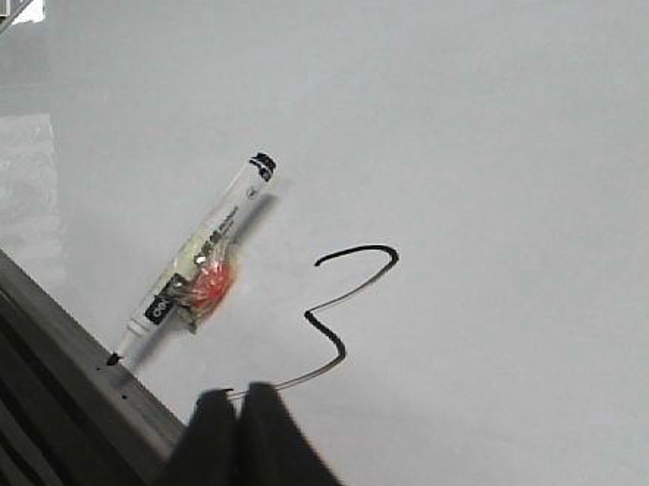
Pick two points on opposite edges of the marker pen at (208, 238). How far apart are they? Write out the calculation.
Physical span ≈ 13.5 cm
Edge pixels: (112, 365), (270, 158)
Span in pixels = √((270 − 112)² + (365 − 158)²) = 260 px
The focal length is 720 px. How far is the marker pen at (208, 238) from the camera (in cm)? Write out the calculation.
Distance = focal length × physical span / span in pixels = 720 × 13.5 / 260 = 37.4 cm
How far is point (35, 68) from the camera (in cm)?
71.8
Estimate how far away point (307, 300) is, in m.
0.34
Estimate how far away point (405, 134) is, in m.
0.37
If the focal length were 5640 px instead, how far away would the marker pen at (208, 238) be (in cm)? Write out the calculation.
Distance = focal length × physical span / span in pixels = 5640 × 13.5 / 260 = 292.8 cm
